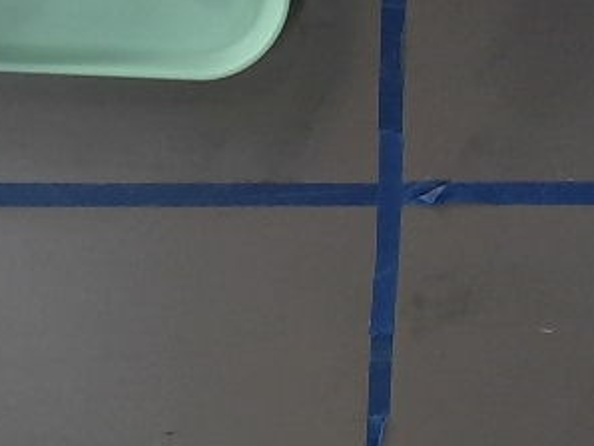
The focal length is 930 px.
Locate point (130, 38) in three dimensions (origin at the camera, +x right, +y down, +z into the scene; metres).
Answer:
(-0.064, -0.071, 0.357)

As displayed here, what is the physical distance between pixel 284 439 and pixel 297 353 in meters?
0.041

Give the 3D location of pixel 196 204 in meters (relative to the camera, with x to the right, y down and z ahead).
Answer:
(-0.041, -0.008, 0.378)

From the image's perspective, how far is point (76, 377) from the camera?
39.4cm

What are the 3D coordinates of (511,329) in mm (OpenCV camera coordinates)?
(93, 46, 401)

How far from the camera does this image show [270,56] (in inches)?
14.39

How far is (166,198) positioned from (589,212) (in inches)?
6.94

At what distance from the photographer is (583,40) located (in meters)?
0.372

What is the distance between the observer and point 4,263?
37.9 cm

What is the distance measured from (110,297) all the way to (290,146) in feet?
0.322

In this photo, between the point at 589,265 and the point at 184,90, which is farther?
the point at 589,265

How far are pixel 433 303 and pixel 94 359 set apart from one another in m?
0.146

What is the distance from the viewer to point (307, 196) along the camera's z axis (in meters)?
0.380

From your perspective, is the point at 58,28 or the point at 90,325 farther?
the point at 90,325

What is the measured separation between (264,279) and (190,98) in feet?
0.267

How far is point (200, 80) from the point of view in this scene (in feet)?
1.193

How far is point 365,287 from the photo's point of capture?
392 mm

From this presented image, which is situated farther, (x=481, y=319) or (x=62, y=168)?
(x=481, y=319)

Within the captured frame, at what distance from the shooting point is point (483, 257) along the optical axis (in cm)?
39.2

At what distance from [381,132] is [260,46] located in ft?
0.200

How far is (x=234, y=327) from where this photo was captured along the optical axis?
15.46 inches
